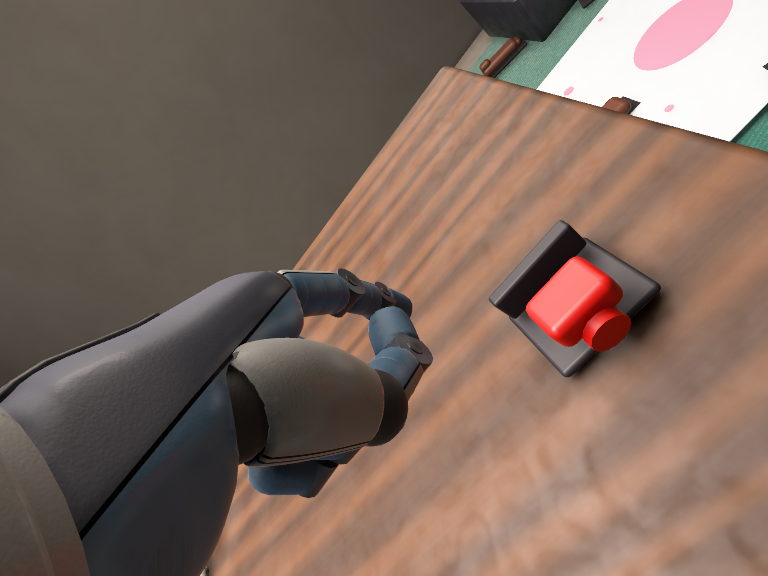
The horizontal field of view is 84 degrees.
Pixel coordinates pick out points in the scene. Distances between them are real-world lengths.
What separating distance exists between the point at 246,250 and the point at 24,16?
123.0cm

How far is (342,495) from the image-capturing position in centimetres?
42.1

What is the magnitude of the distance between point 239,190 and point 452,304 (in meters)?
1.952

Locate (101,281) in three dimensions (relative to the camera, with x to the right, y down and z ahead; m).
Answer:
(-1.427, -0.033, 2.153)

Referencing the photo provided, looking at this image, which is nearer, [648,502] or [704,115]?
[648,502]

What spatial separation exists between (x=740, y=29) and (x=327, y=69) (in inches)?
59.32

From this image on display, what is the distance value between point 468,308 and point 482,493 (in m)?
0.158

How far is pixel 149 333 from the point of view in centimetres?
7.5

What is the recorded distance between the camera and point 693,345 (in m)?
0.254

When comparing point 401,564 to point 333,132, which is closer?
point 401,564

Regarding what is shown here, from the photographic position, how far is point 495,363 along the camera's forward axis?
1.156 ft

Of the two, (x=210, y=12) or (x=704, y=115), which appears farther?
(x=210, y=12)

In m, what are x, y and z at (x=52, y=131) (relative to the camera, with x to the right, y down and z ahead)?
(-1.372, -0.648, 1.764)

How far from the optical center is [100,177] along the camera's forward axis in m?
1.908

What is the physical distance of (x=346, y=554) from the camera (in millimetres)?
386

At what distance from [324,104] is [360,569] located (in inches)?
80.09

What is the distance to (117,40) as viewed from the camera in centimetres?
167.6

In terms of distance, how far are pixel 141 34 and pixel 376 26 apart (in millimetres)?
977

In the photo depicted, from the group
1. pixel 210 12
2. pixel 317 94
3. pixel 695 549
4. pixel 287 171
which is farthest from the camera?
pixel 287 171

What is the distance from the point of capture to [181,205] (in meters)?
2.081

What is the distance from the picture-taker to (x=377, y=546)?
364mm

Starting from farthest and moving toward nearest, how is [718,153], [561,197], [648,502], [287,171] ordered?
[287,171], [561,197], [718,153], [648,502]

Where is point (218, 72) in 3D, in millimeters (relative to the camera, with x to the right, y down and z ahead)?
(-714, -930, 1839)
